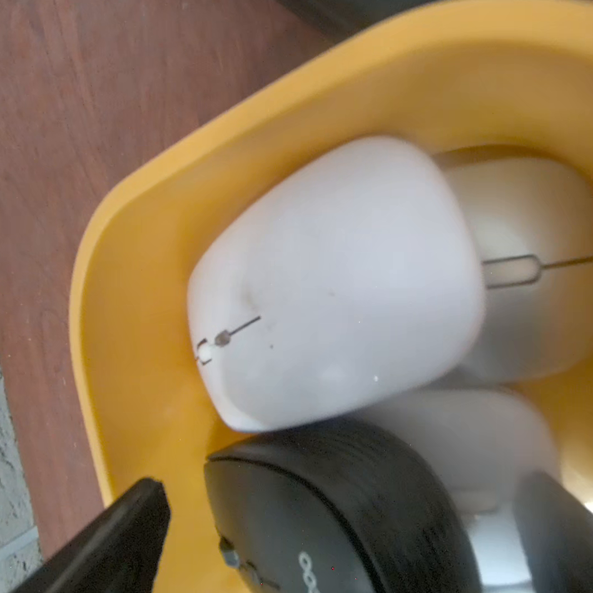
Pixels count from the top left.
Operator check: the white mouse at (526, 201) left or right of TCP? right
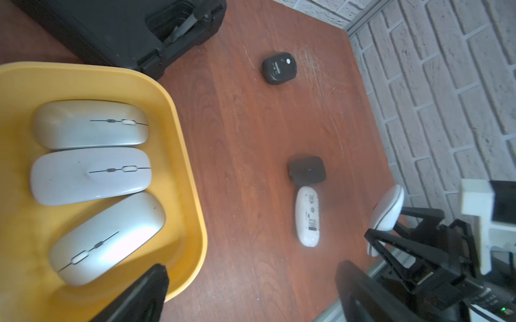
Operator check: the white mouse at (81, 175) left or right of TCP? left
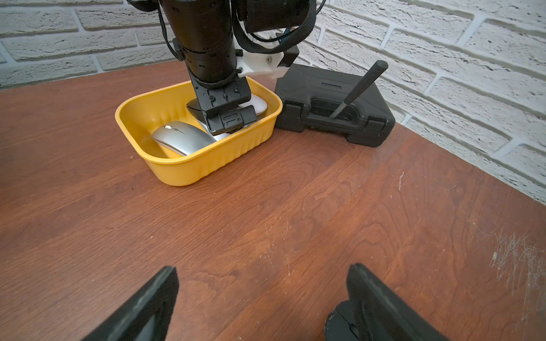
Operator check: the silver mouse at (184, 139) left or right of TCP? left
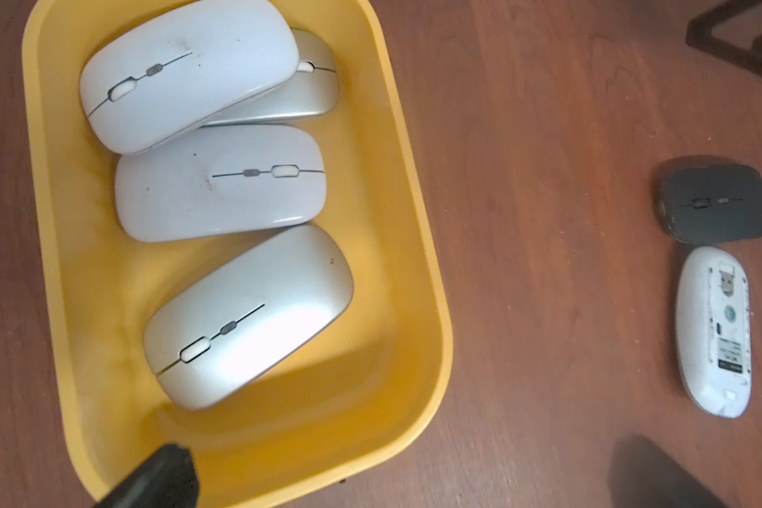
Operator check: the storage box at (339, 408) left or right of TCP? left
